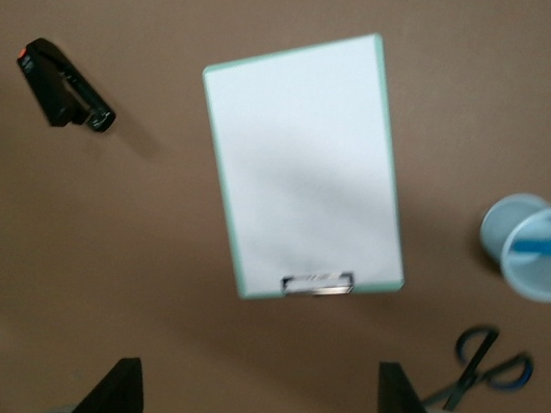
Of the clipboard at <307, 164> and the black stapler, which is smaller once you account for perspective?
The black stapler
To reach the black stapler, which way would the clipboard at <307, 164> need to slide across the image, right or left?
Left
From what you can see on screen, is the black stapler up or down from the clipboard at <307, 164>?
Up
